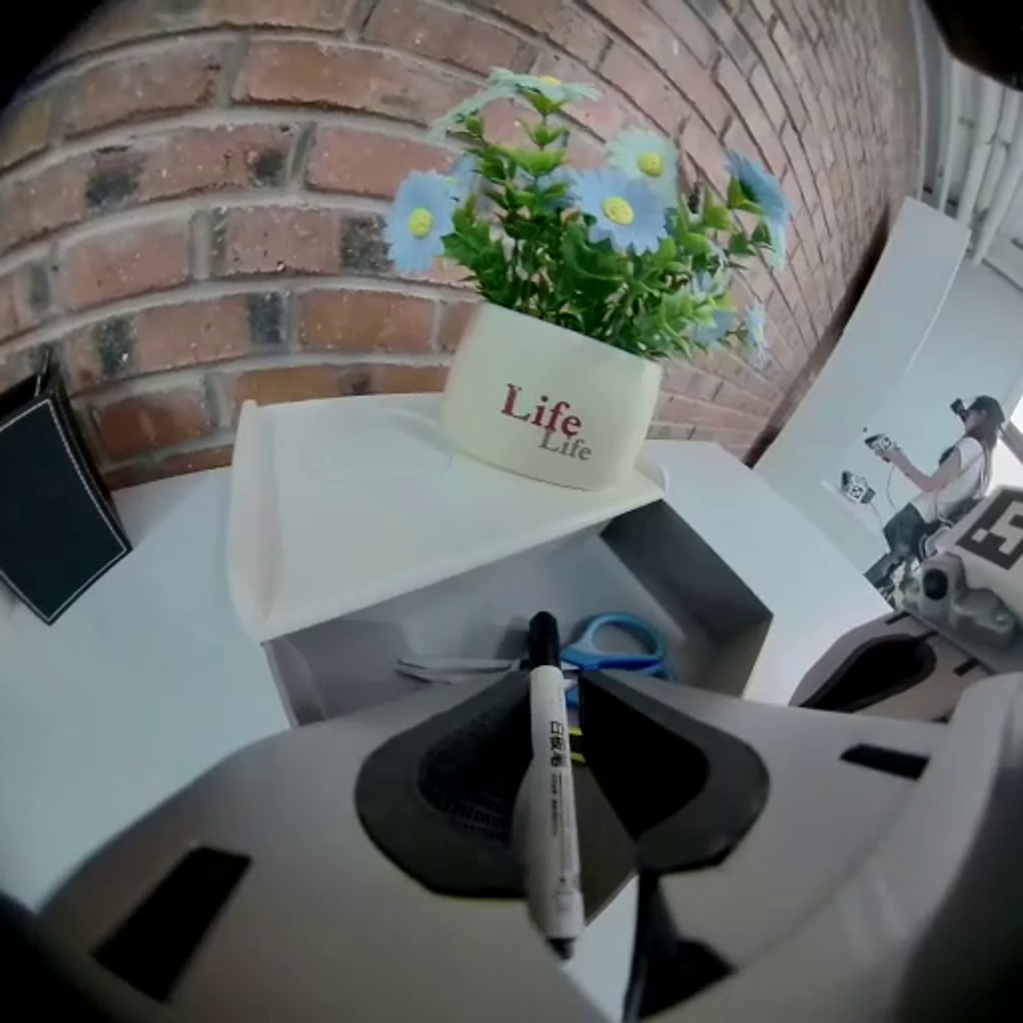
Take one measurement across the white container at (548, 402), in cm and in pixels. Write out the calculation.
Physical size ≈ 7.3 cm
Edges: (523, 475), (572, 333)
Apparent size = √((572 − 523)² + (475 − 333)²) = 150 px
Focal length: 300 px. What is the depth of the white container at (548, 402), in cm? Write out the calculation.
Depth = focal length × physical size / apparent size = 300 × 7.3 / 150 = 14.6 cm
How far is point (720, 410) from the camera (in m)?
0.666
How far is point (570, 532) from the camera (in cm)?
15.5
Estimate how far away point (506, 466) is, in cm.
15.8
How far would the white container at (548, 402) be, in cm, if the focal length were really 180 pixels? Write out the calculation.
Depth = focal length × physical size / apparent size = 180 × 7.3 / 150 = 8.8 cm
